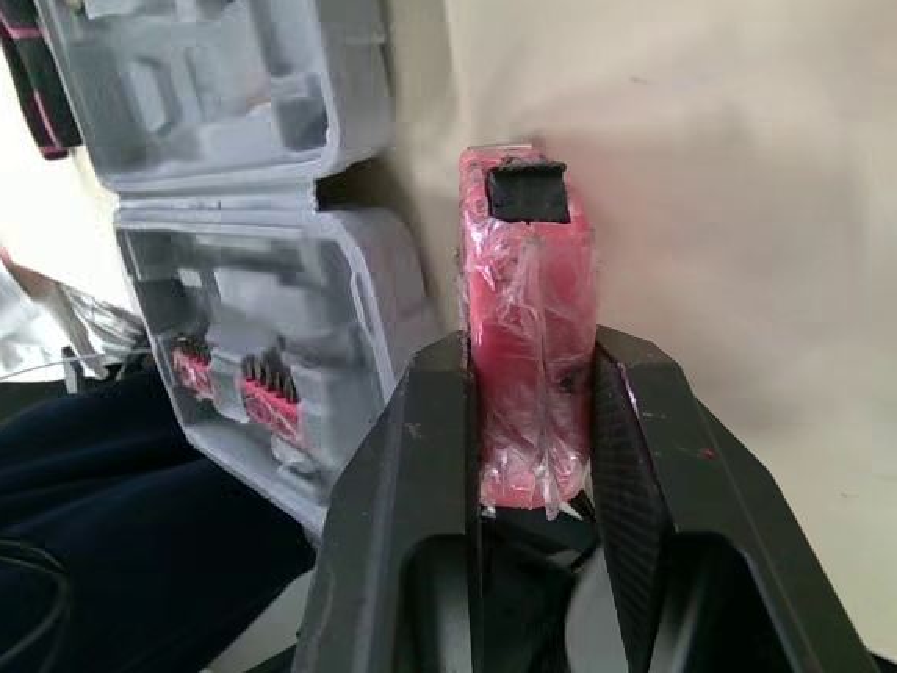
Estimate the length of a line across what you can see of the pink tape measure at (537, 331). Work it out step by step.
Actual span ≈ 1.7 cm
Edge pixels: (470, 335), (597, 328)
Apparent span = √((597 - 470)² + (335 - 328)²) = 127 px
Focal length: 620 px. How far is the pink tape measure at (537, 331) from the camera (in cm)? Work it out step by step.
Distance from the camera = focal length × actual span / apparent span = 620 × 1.7 / 127 = 8.3 cm
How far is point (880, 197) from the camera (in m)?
0.08
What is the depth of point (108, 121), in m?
0.27
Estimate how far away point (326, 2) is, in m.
0.13
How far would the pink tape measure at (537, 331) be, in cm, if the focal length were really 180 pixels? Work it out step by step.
Distance from the camera = focal length × actual span / apparent span = 180 × 1.7 / 127 = 2.4 cm
